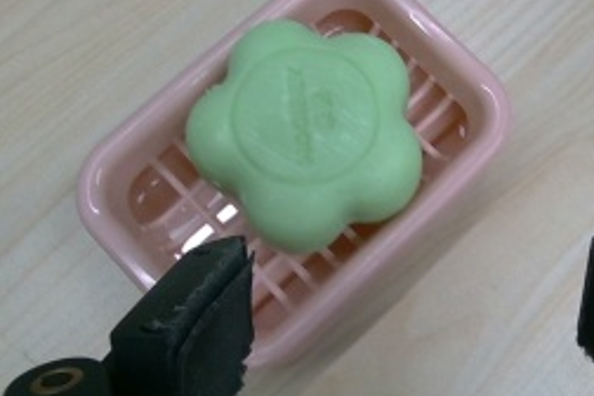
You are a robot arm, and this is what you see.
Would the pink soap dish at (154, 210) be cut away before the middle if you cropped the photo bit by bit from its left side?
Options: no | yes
yes
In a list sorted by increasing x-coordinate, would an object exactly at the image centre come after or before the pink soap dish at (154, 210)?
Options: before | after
after
